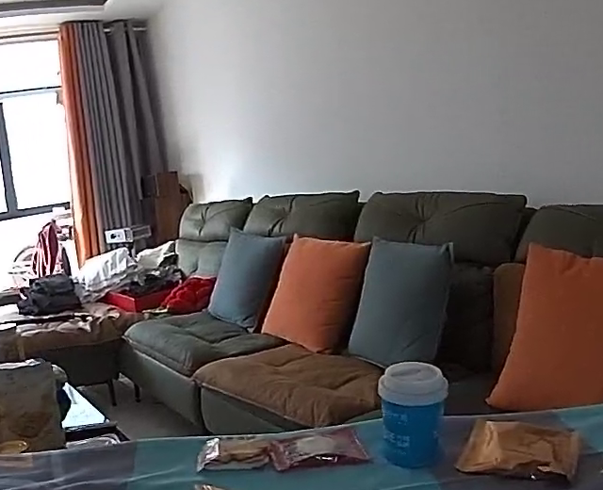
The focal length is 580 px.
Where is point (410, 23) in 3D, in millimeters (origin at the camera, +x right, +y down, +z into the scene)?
(461, -870, 2131)

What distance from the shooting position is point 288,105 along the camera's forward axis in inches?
112.37

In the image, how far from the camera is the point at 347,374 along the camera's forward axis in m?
1.66

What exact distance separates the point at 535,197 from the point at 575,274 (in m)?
0.55

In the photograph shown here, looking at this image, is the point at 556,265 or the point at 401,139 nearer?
the point at 556,265

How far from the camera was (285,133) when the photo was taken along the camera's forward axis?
289.4 cm

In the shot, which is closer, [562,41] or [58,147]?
[562,41]

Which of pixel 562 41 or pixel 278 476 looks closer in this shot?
pixel 278 476

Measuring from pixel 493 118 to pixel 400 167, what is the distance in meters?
0.50

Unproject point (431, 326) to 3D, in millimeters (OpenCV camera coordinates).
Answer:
(374, 213, 1607)

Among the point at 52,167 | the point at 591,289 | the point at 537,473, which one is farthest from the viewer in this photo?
the point at 52,167

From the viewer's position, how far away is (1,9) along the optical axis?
321.1 cm

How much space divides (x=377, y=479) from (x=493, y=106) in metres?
1.70

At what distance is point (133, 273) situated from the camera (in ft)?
10.17

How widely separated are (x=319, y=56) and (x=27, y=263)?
330.7cm

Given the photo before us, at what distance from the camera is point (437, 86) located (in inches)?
81.84

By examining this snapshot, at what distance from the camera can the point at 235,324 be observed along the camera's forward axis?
7.637ft

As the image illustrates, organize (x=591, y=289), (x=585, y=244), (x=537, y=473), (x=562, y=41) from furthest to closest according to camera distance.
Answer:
1. (x=562, y=41)
2. (x=585, y=244)
3. (x=591, y=289)
4. (x=537, y=473)

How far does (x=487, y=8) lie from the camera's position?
1.82 m

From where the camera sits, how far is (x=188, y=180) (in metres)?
3.85

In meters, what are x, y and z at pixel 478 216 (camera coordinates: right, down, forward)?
(0.554, -0.108, 1.756)

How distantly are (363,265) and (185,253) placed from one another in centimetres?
155.1

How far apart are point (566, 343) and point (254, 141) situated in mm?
2218
